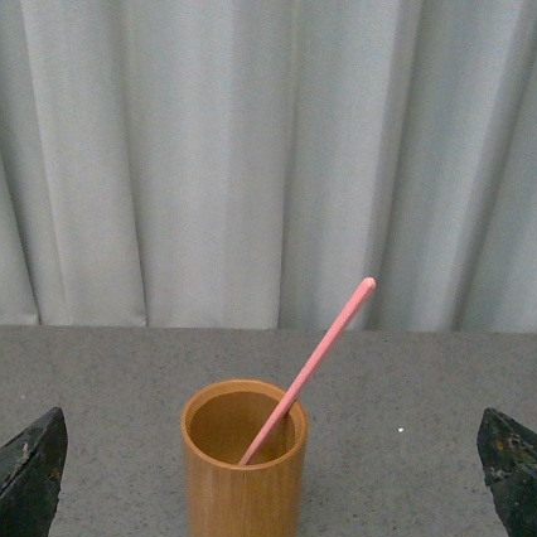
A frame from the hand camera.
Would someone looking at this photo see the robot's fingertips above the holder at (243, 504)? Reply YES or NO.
YES
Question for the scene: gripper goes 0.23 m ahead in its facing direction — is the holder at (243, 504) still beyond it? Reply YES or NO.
NO
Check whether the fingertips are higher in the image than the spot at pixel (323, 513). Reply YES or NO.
YES
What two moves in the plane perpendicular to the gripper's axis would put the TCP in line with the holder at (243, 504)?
right 0.006 m, down 0.185 m
